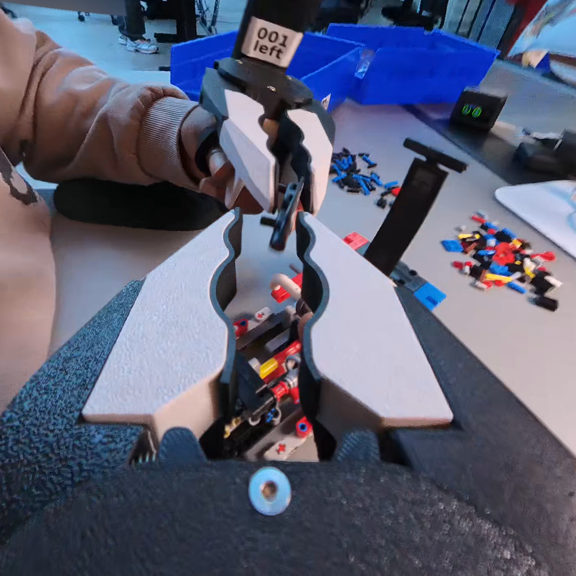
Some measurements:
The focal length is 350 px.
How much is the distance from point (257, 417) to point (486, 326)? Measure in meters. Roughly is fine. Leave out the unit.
0.22
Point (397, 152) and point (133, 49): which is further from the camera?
point (133, 49)
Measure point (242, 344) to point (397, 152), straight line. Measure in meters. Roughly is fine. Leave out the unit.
0.42
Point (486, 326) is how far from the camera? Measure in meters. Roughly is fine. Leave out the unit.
0.31
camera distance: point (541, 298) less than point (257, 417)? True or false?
False.
